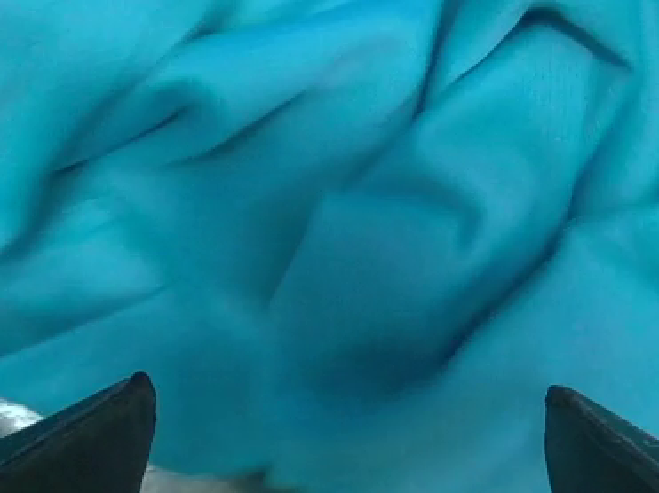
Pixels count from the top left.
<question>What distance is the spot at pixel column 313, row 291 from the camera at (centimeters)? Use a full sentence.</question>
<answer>In this image, the depth of the spot at pixel column 313, row 291 is roughly 17.6 centimeters.</answer>
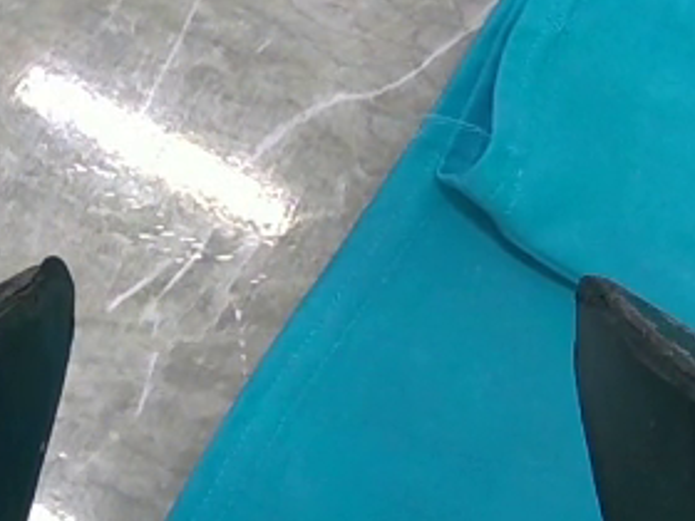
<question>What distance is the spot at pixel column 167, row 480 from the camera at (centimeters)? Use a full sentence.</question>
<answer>In this image, the depth of the spot at pixel column 167, row 480 is roughly 30.2 centimeters.</answer>
